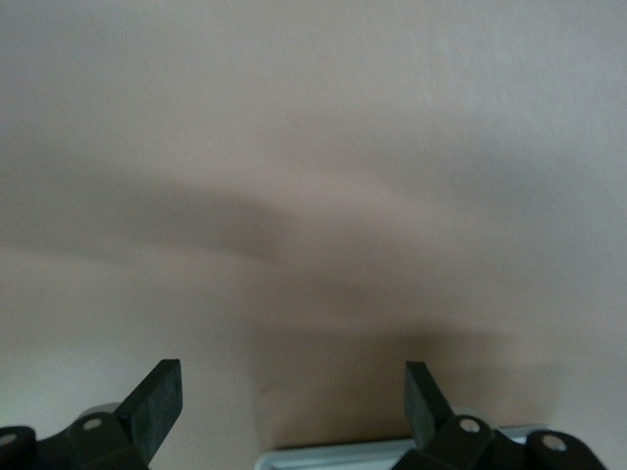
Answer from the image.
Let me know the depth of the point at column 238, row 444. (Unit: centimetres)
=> approx. 34.2cm
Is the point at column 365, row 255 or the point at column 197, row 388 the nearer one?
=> the point at column 365, row 255
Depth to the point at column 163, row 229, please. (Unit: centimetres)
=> approx. 24.1cm
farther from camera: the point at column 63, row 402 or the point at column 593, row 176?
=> the point at column 63, row 402
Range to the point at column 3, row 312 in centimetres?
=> approx. 26.0cm
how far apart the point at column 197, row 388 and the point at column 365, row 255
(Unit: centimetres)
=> approx. 17.7cm
